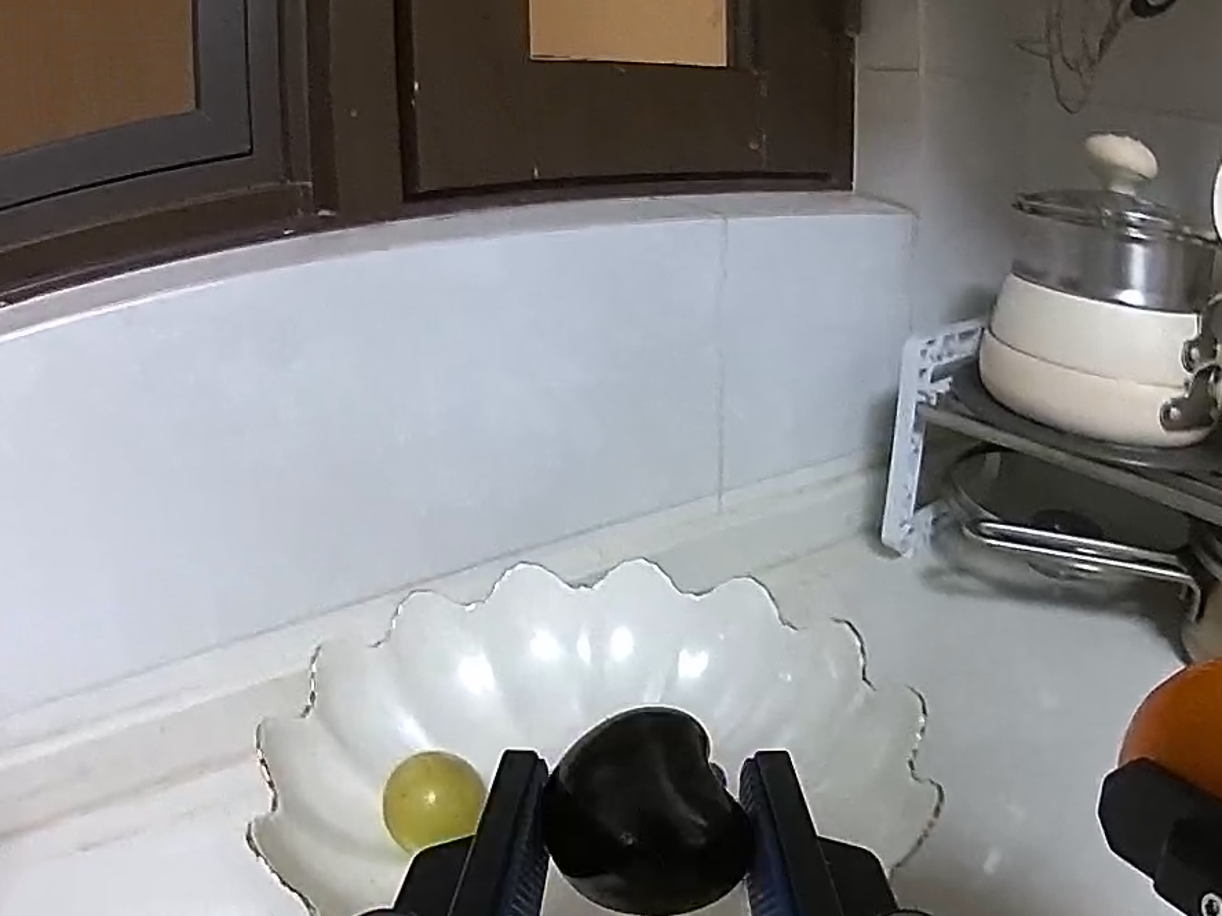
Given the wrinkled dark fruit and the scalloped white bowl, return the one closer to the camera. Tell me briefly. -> The wrinkled dark fruit is closer.
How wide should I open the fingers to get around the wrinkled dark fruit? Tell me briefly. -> The wrinkled dark fruit: about 0.025 metres.
